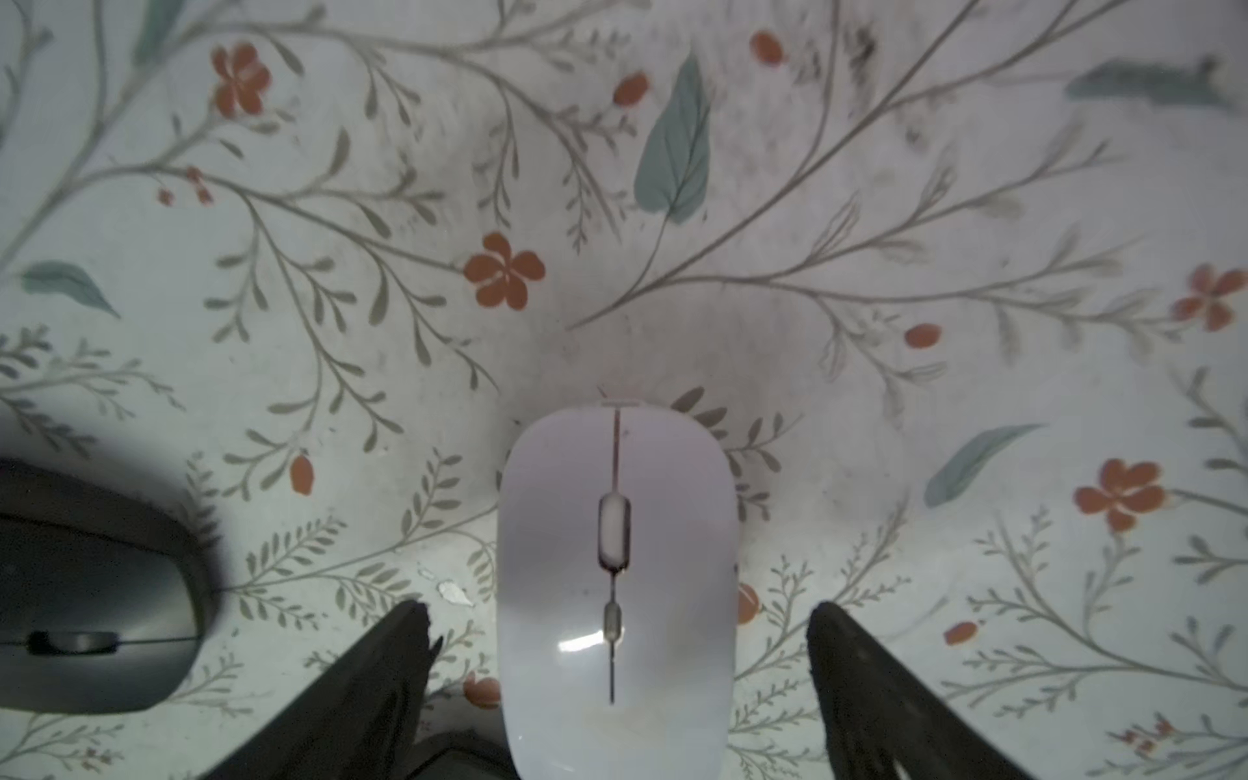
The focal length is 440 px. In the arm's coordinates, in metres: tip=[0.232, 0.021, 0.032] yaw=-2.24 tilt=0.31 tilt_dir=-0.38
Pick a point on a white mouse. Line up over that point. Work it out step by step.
White mouse: pixel (617, 541)
Going straight down, the gripper lands at: (621, 632)
Error right in the picture ≈ -0.001 m
Error up in the picture ≈ 0.019 m
Picture right, in the arm's axes = (cos(yaw), sin(yaw)) = (cos(-2.24), sin(-2.24)) = (-0.620, -0.784)
Picture up, in the arm's axes = (-sin(yaw), cos(yaw)) = (0.784, -0.620)
Move = error right × picture right + error up × picture up = -0.001 × (-0.620, -0.784) + 0.019 × (0.784, -0.620) = (0.016, -0.011) m
New position = tip + move = (0.232, 0.021) + (0.016, -0.011) = (0.248, 0.010) m
Distance to move = √(0.016² + (-0.011)²) = 0.019 m
Lined up already (within 0.02 m)? 0.019 < 0.02, so yes
